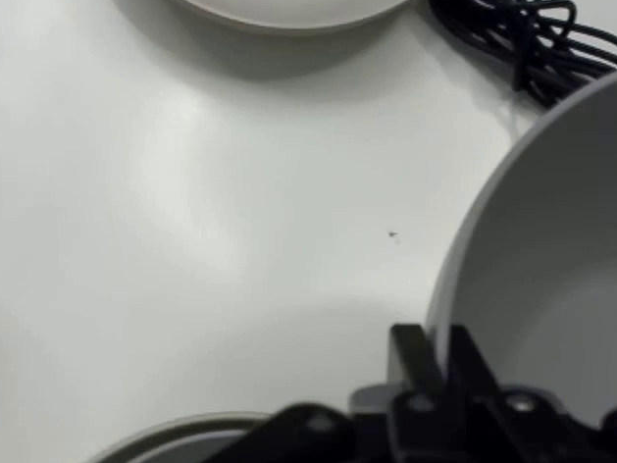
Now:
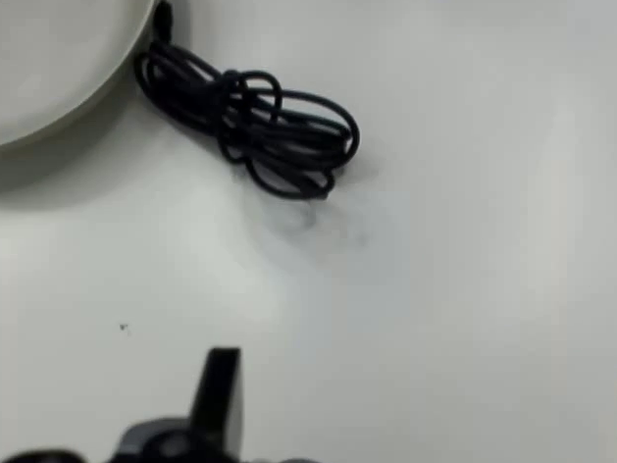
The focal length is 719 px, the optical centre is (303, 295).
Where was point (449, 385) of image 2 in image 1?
out of view
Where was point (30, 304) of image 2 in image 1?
[291, 198]
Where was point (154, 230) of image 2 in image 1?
[421, 144]
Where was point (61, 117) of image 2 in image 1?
[381, 8]
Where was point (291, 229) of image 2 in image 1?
hidden
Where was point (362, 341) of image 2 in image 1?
out of view
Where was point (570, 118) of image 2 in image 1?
out of view
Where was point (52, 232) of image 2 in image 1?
[317, 128]
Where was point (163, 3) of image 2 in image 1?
out of view
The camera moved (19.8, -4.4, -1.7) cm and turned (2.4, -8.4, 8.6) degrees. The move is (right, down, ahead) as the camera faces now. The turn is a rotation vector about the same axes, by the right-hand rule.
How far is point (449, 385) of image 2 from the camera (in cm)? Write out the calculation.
Match in image 1: out of view, so can't triangulate
Depth by eye ≈ 38.7 cm
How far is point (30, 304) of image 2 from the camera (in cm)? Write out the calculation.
Match in image 1: (291, 198)
Lens distortion: small
Without the rotation = (291, 198) rotated by (-2.4, 8.4, -8.6) degrees = (384, 223)
Parallax in x = 384 - 30 = 354 px
Pixels from centre = 384 - 303 = 81 px
Depth = (focal length * move right - pixels from centre * move ahead) / parallax = (719 * 19.8 - 81 * (-1.7)) / 354 = (14236.2 - (-137.7)) / 354 = 14373.9 / 354 = 40.6 cm
